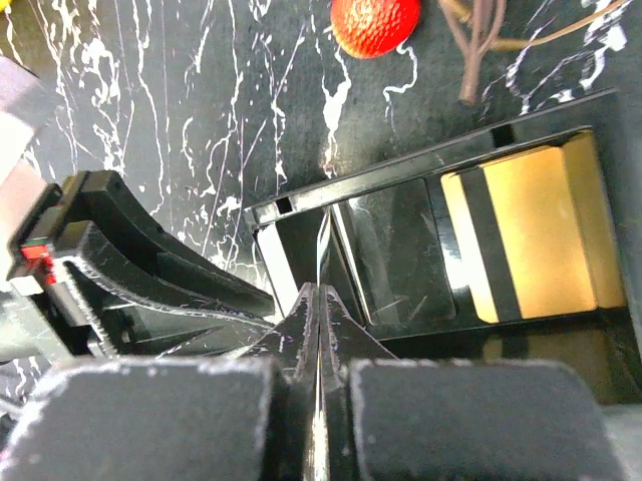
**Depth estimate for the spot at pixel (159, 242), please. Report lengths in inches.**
about 8.0 inches

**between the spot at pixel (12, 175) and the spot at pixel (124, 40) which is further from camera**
the spot at pixel (124, 40)

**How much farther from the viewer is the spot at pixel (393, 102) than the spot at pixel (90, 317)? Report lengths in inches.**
about 2.0 inches

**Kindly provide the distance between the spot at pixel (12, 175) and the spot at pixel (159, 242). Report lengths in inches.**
about 2.6 inches

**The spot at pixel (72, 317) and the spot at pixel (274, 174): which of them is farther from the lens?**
the spot at pixel (274, 174)

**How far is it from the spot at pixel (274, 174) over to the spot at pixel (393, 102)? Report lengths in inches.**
about 3.5 inches

